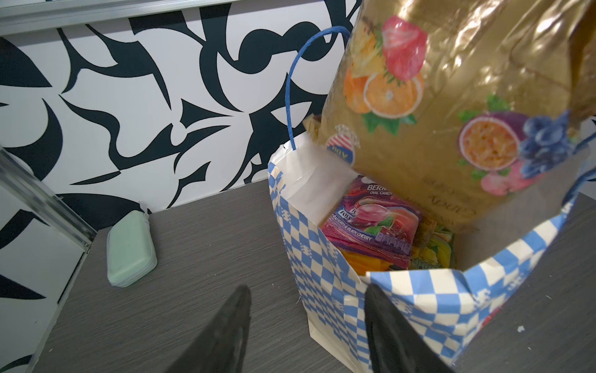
- Would an on-camera flash light the gold fruit-print snack packet at (451, 113) more strongly than the purple packet at (370, 225)?
1. yes 2. no
- 1. yes
- Suppose a sound pulse were emitted from the camera. Which would it hit sooner, the gold fruit-print snack packet at (451, 113) or the purple packet at (370, 225)?
1. the gold fruit-print snack packet 2. the purple packet
- 1. the gold fruit-print snack packet
- Reading the image from its top edge downward, does the gold fruit-print snack packet at (451, 113) come after the purple packet at (370, 225)?
1. yes 2. no
- 2. no
- Judging by the camera image, is 'the gripper is not to the left of the purple packet at (370, 225)' true or false?
1. false 2. true
- 1. false
